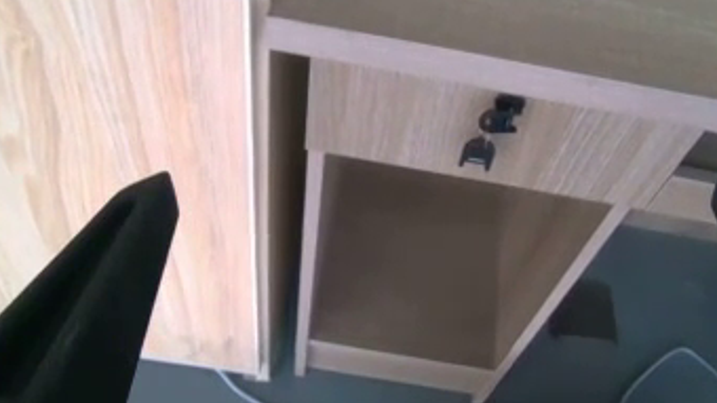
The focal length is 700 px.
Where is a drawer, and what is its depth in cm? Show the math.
Position in the image: (389, 117)
Opposite edges: (308, 104), (676, 167)
Apparent size = √((676 - 308)² + (167 - 104)²) = 373 px
Actual size ≈ 28.8 cm
Depth = focal length · actual size / apparent size = 700 · 28.8 / 373 = 54.0 cm
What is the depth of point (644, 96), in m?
0.458
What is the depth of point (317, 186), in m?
0.638
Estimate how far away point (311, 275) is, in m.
0.776
